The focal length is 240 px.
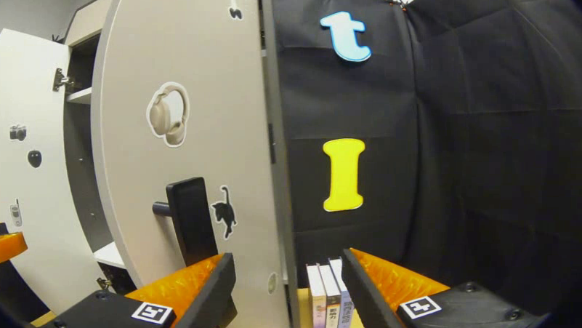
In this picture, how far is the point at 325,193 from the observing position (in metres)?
0.93

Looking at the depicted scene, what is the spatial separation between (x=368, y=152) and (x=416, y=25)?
2.473 feet

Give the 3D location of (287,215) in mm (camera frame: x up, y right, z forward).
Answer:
(-93, -5, 363)

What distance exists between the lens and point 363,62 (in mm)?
872

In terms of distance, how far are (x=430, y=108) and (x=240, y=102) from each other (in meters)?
0.89

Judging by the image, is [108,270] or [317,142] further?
[317,142]

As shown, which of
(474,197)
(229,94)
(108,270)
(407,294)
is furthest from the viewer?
(474,197)

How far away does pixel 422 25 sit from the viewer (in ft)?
2.52

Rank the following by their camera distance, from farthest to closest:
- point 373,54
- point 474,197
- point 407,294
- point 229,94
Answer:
point 373,54, point 474,197, point 229,94, point 407,294

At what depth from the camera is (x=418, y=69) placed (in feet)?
2.83

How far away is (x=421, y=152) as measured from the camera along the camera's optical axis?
911mm

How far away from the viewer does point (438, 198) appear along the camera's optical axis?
0.82 m

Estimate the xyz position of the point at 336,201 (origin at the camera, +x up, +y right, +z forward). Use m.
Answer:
(-0.174, 0.188, 0.936)

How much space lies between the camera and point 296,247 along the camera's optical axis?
0.95 m

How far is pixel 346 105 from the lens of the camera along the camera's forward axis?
88.9cm

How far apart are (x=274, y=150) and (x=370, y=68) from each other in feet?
2.56

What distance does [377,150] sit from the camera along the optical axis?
921 millimetres

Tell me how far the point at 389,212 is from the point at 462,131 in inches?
19.79

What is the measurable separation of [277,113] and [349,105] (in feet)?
2.08

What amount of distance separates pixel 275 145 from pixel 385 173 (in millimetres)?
732

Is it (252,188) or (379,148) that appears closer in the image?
(252,188)

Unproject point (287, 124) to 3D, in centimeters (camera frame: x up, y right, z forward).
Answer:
(17.0, -1.3, 88.1)

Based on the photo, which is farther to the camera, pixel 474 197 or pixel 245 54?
pixel 474 197
